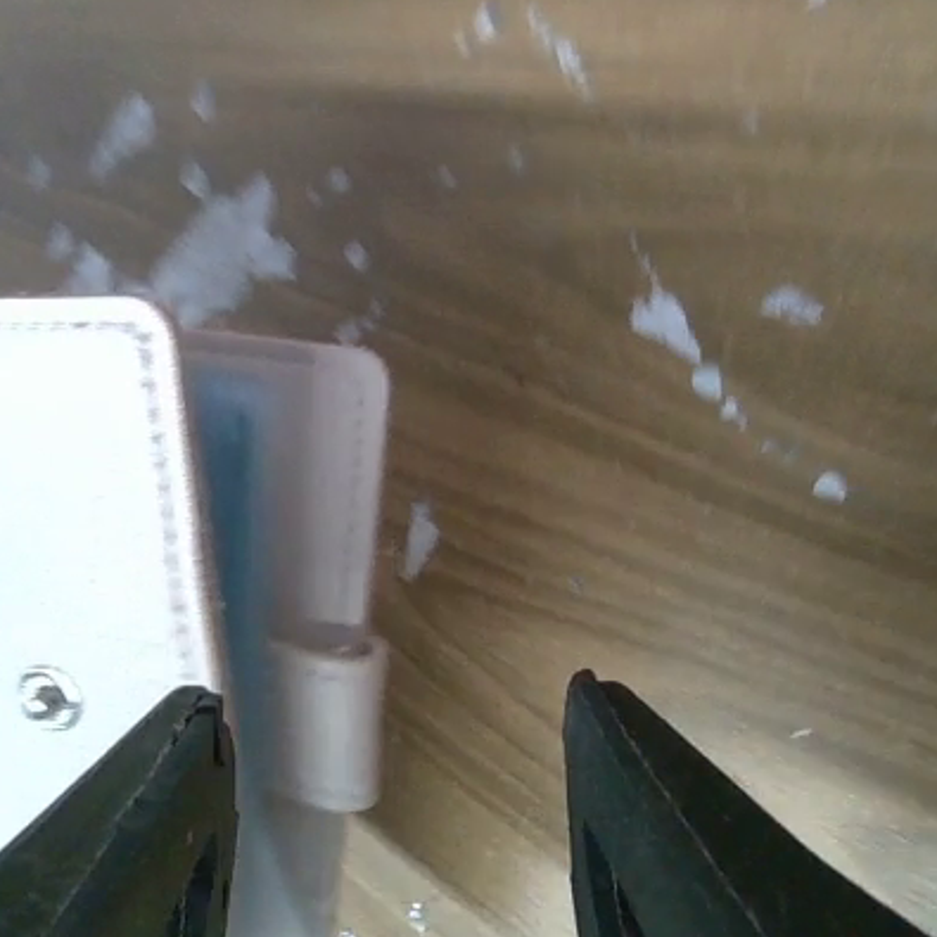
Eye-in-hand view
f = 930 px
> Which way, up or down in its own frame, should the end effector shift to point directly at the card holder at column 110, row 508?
up
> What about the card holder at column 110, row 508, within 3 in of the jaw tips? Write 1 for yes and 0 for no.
1
